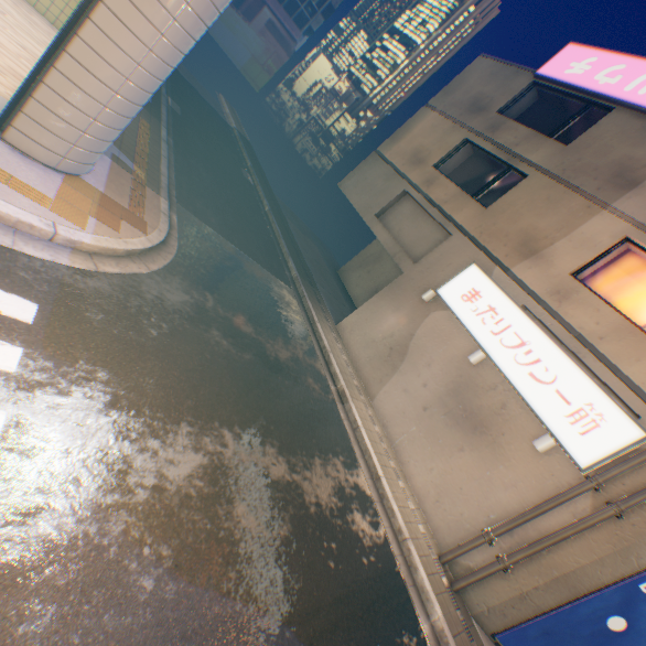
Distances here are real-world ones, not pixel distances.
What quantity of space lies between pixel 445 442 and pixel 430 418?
0.78 meters

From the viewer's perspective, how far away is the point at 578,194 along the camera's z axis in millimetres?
10225

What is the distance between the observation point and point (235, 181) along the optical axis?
16.6m

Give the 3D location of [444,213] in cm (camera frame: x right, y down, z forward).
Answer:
(454, -408, 1295)

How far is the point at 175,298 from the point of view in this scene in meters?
6.81

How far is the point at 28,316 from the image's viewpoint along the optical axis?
421 cm

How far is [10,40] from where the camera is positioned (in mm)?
7591

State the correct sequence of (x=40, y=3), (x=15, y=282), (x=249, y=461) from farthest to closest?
(x=40, y=3) → (x=249, y=461) → (x=15, y=282)

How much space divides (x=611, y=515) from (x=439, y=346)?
17.9ft

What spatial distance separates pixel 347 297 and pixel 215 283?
465 inches

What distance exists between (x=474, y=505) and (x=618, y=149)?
428 inches

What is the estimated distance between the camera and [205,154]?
15.3 m

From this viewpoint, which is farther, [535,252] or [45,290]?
[535,252]

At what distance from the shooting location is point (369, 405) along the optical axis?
11.1m

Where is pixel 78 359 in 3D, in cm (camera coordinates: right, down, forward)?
(-296, 45, 438)

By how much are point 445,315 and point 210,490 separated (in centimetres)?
876

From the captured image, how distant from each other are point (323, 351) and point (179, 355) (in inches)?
235

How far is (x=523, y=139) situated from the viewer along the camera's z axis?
1226cm

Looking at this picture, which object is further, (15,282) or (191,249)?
(191,249)

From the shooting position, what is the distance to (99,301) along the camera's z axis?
17.2 ft

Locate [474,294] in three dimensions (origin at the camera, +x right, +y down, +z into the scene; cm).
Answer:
(462, -86, 1060)

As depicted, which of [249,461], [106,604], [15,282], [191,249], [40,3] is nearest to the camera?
[106,604]
